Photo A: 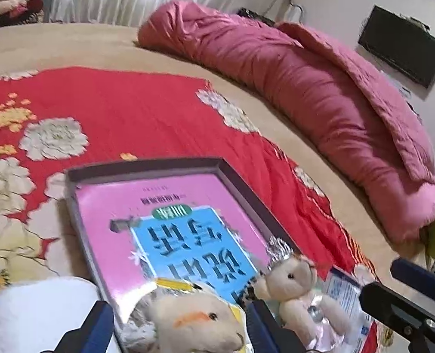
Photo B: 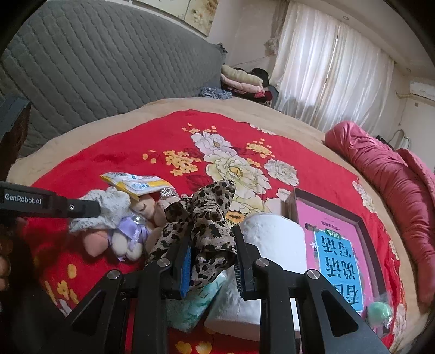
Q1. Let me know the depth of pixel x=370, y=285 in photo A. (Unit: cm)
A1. Depth: 12.3 cm.

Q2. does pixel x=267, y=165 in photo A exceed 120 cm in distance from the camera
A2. no

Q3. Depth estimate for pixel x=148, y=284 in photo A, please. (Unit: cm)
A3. It's 21.9 cm away.

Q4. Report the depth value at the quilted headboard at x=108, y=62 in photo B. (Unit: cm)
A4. Around 43.5 cm.

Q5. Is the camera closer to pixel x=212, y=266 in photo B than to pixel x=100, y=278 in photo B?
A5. yes

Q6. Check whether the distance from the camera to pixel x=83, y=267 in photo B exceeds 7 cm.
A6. yes

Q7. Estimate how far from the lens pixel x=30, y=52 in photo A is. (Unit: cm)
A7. Maybe 65.5 cm.

